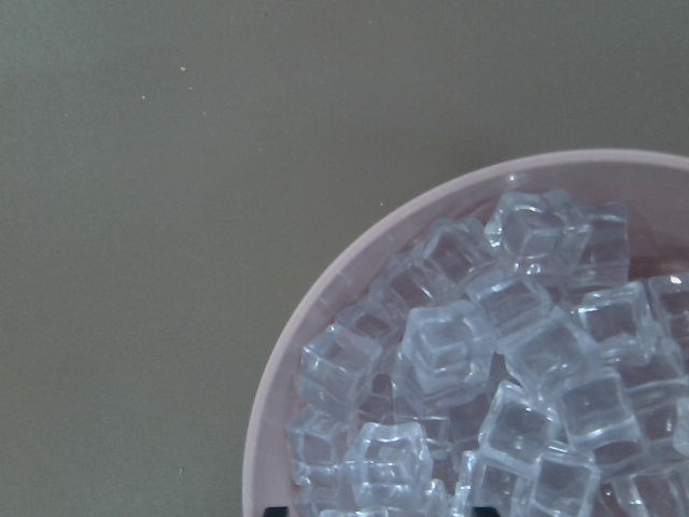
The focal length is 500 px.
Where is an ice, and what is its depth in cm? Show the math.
Location: (389, 462)
Edges: (346, 465), (432, 465)
Size in the image = 432 - 346 = 86 px
True size ≈ 3.0 cm
Distance = focal length · true size / size in the image = 500 · 3.0 / 86 = 17.4 cm
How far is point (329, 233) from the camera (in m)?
0.243
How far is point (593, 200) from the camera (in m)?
0.158
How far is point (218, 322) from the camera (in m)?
0.251
